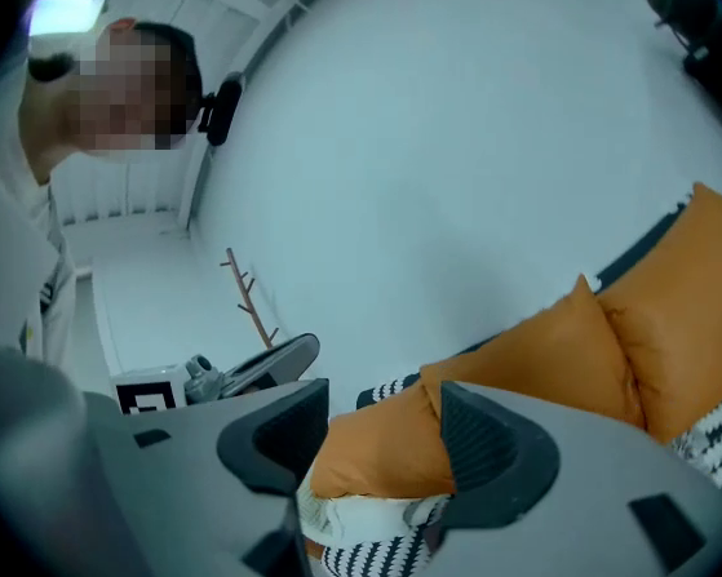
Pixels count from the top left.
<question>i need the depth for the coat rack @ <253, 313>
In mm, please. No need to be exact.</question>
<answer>950</answer>
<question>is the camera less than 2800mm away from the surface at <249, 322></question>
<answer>yes</answer>
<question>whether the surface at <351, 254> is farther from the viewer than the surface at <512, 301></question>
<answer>yes</answer>
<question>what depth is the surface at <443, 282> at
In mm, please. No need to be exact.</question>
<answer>570</answer>
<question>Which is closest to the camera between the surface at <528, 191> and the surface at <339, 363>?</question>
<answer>surface at <528, 191></answer>
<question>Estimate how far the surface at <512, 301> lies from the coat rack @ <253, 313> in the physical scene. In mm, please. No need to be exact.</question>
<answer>1103</answer>
